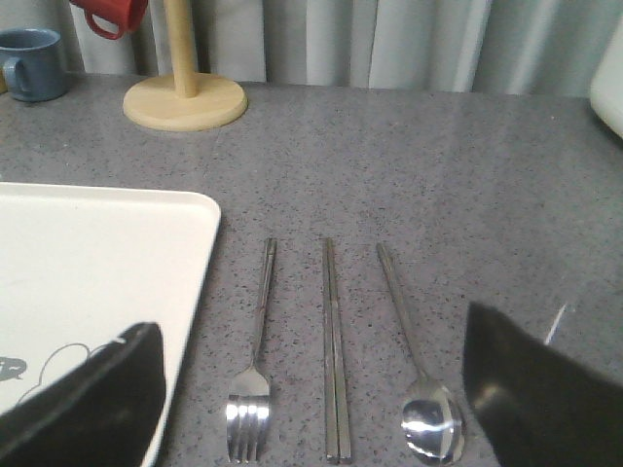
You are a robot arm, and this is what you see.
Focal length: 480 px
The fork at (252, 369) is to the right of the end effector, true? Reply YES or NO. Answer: NO.
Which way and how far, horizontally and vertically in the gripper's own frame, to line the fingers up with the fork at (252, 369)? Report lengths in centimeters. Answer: It's 3.9cm left and 12.2cm down.
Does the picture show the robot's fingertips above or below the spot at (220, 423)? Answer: The robot's fingertips appear above the spot at (220, 423) in the picture.
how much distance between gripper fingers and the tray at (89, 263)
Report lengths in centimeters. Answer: 31.1cm in a straight line.
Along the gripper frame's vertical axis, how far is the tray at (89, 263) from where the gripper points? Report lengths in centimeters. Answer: Go 9.0cm down.
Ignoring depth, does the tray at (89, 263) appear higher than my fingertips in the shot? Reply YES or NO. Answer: YES.
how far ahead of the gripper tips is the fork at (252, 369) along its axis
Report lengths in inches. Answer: Approximately 6.0in.
